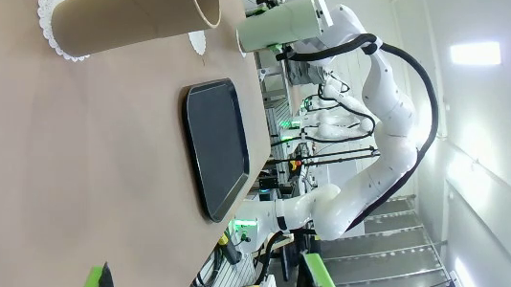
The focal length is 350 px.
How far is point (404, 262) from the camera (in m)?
3.974
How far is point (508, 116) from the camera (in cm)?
215.8
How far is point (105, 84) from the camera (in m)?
0.399
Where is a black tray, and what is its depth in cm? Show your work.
Pixel: (211, 107)
Endpoints: (205, 84), (229, 207)
Apparent span = √((229 − 205)² + (207 − 84)²) = 125 px
True span ≈ 26.1 cm
Depth = focal length × true span ÷ apparent span = 350 × 26.1 ÷ 125 = 73.1 cm
